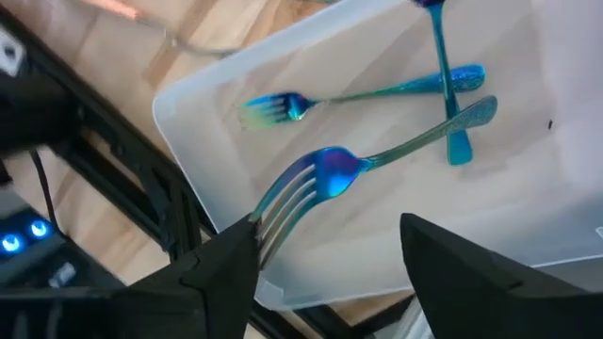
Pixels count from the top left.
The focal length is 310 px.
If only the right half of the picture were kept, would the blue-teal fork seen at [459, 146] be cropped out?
No.
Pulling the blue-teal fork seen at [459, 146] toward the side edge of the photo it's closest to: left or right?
Right.
